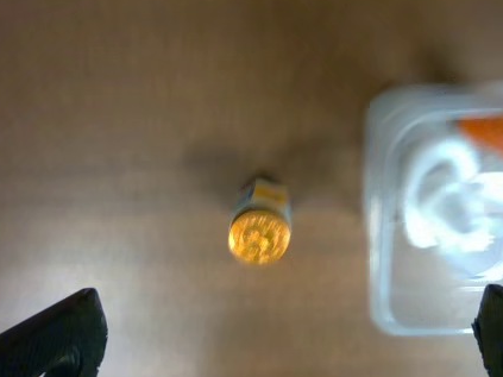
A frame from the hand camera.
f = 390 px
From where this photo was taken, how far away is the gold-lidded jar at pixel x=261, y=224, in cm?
~24.3 cm.
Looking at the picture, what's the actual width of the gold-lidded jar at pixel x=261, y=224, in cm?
~3.8 cm.
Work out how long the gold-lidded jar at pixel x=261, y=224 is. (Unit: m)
~0.061 m.
